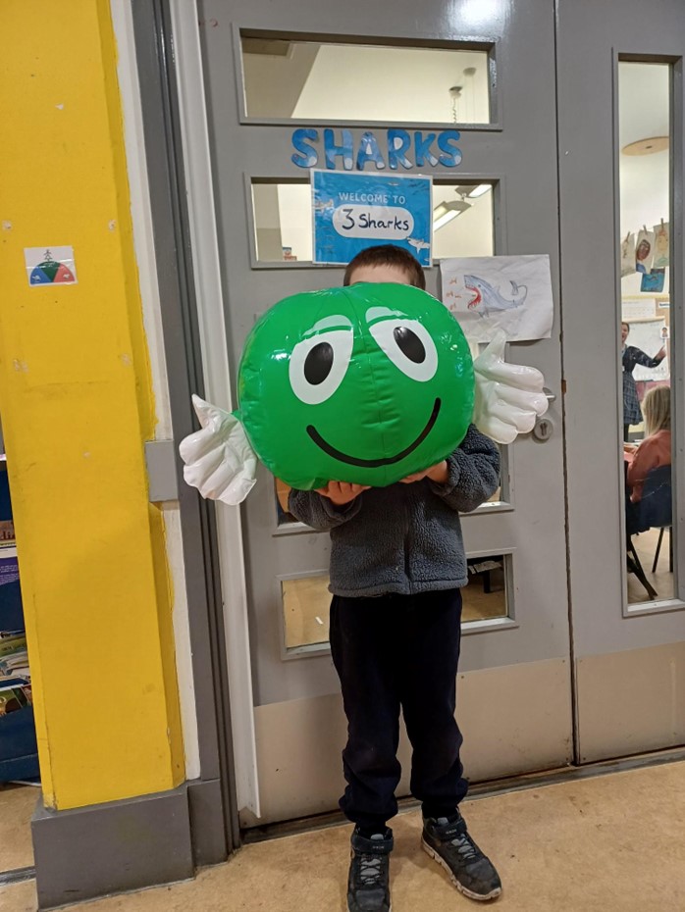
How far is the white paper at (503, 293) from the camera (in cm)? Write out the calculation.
Edge pixels: (441, 298), (553, 299)
Real size ≈ 26.7 cm
Size in pixels = √((553 − 441)² + (299 − 298)²) = 112 px
Focal length ≈ 620 px
Depth = focal length × real size ÷ size in pixels = 620 × 26.7 ÷ 112 = 147.8 cm
